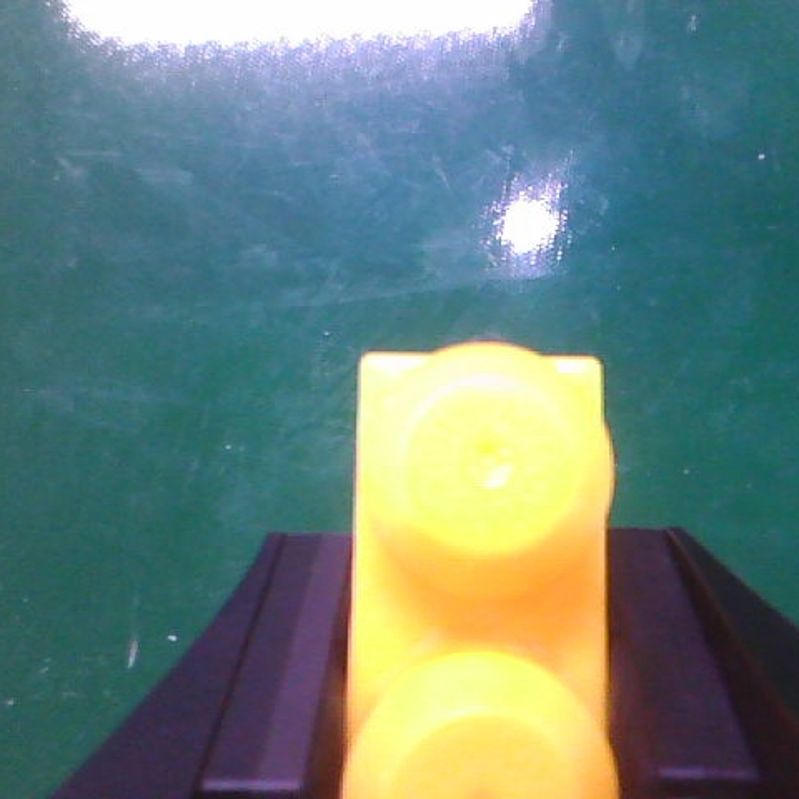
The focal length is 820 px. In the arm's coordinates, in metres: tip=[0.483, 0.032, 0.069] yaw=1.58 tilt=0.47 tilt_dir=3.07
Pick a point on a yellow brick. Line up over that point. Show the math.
Yellow brick: pixel (481, 550)
Spot straight below the gripper: (475, 579)
Gap right in the image ≈ -0.002 m
Gap up in the image ≈ 0.008 m
Image right, in the arm's axes = (cos(yaw), sin(yaw)) = (cos(1.58), sin(1.58)) = (-0.009, 1.000)
Image up, in the arm's axes = (-sin(yaw), cos(yaw)) = (-1.000, -0.009)
Move = gap right × image right + gap up × image up = -0.002 × (-0.009, 1.000) + 0.008 × (-1.000, -0.009) = (-0.008, -0.002) m
Target = tip + move = (0.483, 0.032) + (-0.008, -0.002) = (0.475, 0.030) m
Distance to move = √((-0.008)² + (-0.002)²) = 0.008 m
Lined up to begin with (within 0.02 m)? 0.008 < 0.02, so yes
